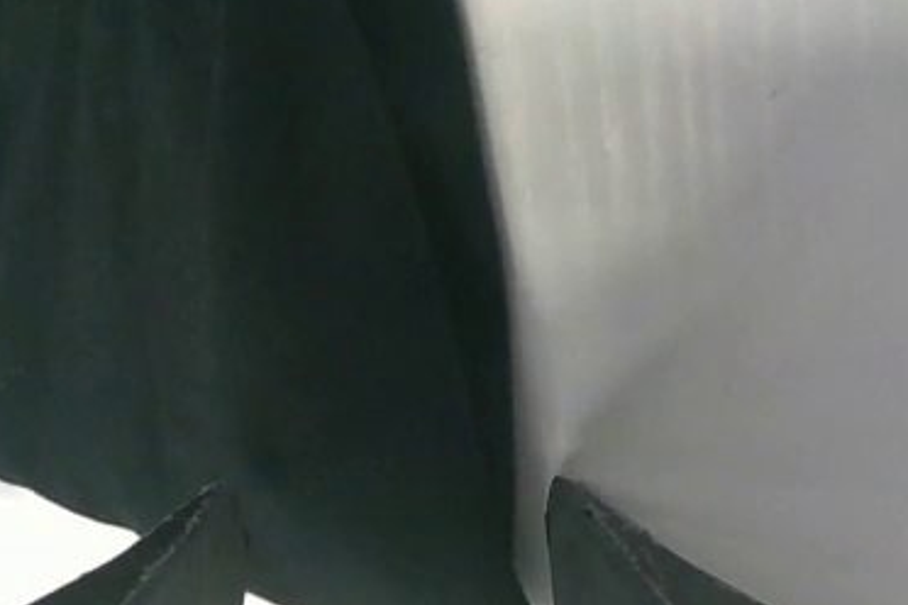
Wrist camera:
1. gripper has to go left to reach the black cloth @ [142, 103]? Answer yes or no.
Yes.
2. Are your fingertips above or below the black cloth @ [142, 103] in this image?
Below.
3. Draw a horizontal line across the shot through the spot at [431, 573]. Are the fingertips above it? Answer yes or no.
Yes.
